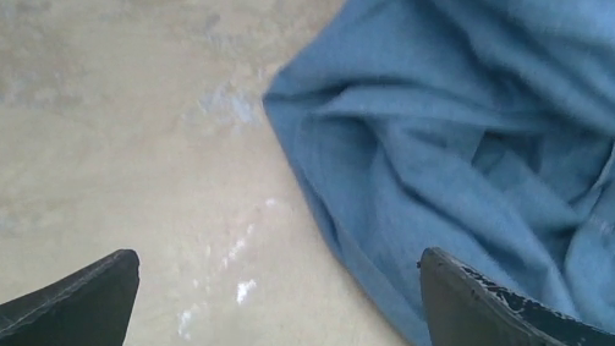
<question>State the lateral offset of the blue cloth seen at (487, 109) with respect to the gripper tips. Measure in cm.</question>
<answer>right: 10.2</answer>
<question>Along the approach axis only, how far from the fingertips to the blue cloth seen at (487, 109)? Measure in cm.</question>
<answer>10.7</answer>
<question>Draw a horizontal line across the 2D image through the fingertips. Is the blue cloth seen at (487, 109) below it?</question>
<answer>no</answer>
